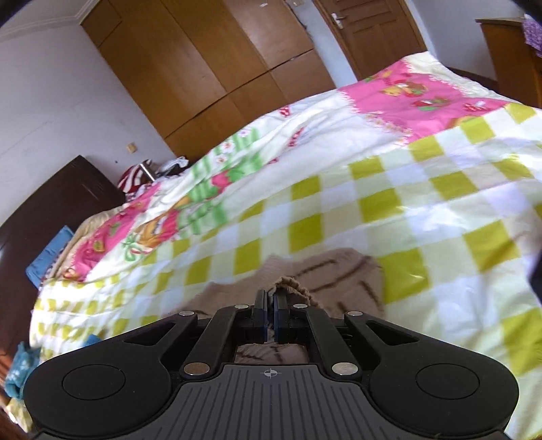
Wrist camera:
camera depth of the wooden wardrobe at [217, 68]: 175 cm
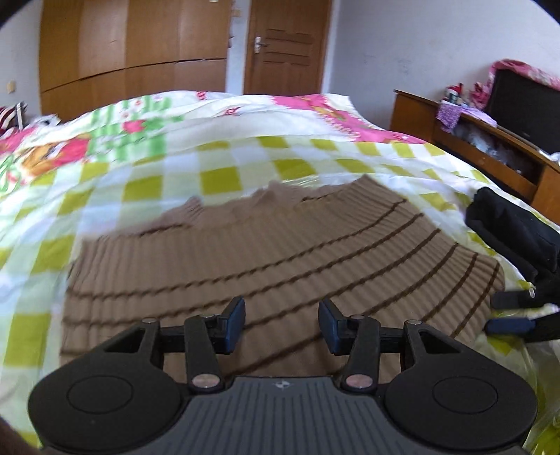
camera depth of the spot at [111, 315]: 16 cm
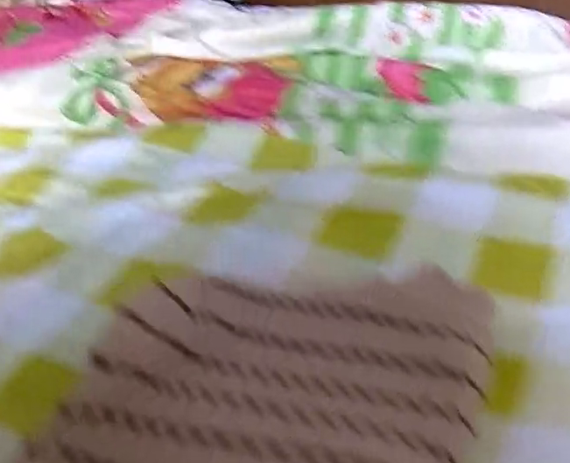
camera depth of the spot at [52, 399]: 33 cm
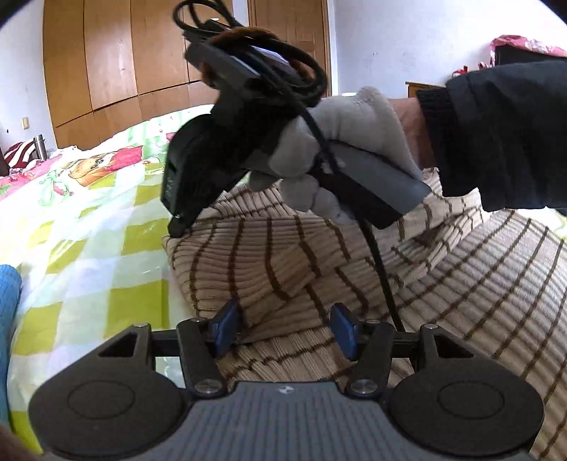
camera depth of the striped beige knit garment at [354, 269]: 20 cm
